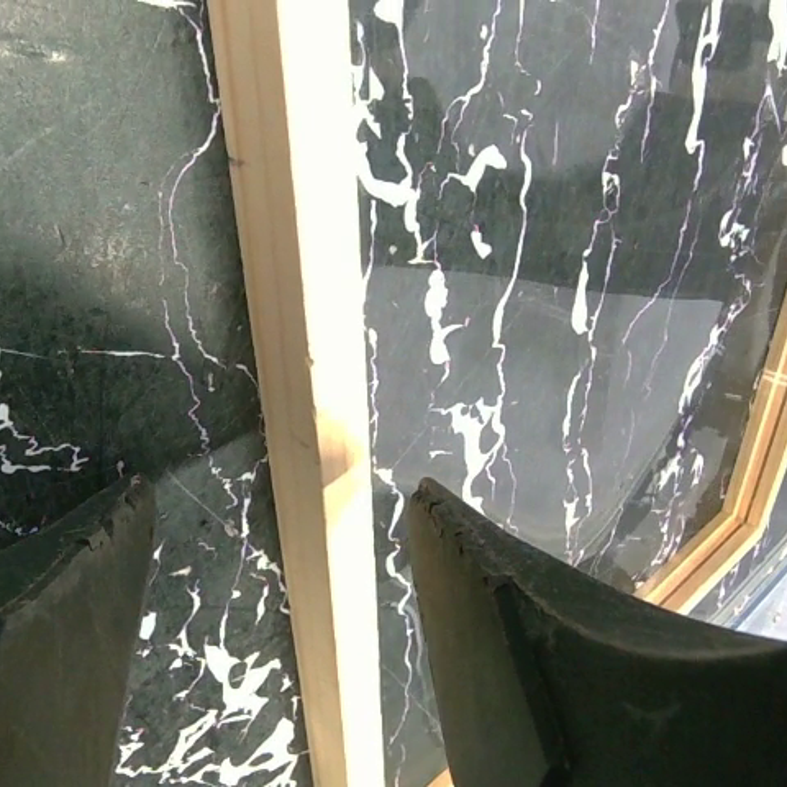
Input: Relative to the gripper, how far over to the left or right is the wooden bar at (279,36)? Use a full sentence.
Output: Lining my fingers up with the wooden bar at (279,36) takes a sideways move of 0.001 metres right.
